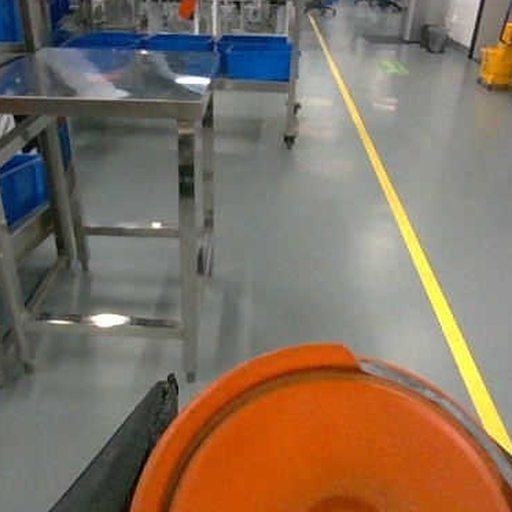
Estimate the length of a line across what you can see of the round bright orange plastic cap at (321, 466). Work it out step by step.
Physical size ≈ 4.5 cm
Opposite edges: (146, 466), (511, 466)
Size in the image = 511 - 146 = 365 px
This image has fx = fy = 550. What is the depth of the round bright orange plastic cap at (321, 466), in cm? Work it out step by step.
Depth = focal length × physical size / size in the image = 550 × 4.5 / 365 = 6.8 cm
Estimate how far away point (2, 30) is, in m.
1.589
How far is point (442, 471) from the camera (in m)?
0.068
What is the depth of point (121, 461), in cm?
6.9
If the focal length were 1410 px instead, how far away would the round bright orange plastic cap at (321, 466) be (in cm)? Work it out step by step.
Depth = focal length × physical size / size in the image = 1410 × 4.5 / 365 = 17.4 cm
